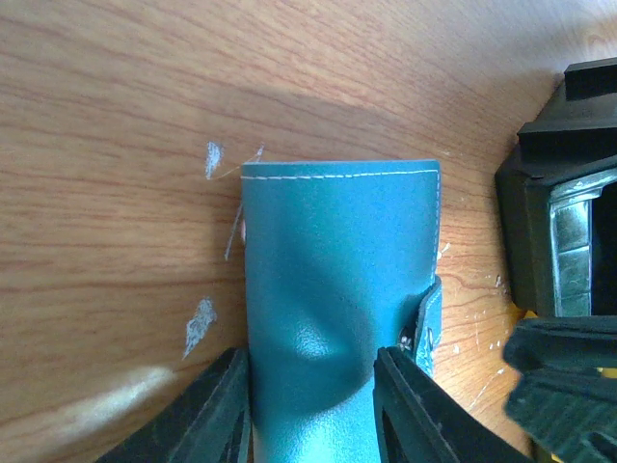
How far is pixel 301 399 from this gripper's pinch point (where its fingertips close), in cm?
1.0

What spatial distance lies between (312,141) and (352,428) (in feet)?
0.251

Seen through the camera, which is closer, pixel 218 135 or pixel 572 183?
pixel 218 135

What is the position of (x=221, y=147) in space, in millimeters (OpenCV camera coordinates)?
(-19, -20, 87)

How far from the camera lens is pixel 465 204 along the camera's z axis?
0.589 ft

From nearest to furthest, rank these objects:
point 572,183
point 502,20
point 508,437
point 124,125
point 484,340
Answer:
point 124,125
point 572,183
point 502,20
point 484,340
point 508,437

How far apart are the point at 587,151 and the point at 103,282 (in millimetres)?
208

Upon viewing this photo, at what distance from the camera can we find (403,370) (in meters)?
0.077

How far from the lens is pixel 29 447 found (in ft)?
0.221

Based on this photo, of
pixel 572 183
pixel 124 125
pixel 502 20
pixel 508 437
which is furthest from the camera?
pixel 508 437

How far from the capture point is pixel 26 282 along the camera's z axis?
0.064m

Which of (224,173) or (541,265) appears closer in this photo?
(224,173)

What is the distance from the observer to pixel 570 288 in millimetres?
191

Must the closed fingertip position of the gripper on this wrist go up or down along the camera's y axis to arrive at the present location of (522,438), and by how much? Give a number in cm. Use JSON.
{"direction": "down", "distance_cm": 13.2}

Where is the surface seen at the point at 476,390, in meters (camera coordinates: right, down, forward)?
(0.101, 0.093, 0.220)

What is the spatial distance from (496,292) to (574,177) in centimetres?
8.9

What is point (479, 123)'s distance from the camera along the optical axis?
18.0 centimetres

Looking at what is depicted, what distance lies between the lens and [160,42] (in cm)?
7.5

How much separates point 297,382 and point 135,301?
39 millimetres

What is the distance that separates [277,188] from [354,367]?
1.87 inches

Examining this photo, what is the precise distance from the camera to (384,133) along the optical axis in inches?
5.07

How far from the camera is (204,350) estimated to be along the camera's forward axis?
9.0 centimetres

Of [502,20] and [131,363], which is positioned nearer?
[131,363]

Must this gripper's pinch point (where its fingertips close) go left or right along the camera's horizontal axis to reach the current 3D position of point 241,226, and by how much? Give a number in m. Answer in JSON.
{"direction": "left", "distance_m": 0.017}

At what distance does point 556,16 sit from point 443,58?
0.508 feet

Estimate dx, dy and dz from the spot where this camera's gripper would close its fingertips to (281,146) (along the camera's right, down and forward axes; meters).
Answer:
(-0.008, -0.058, 0.004)

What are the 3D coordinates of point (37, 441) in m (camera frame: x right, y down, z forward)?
(-0.049, 0.038, 0.068)
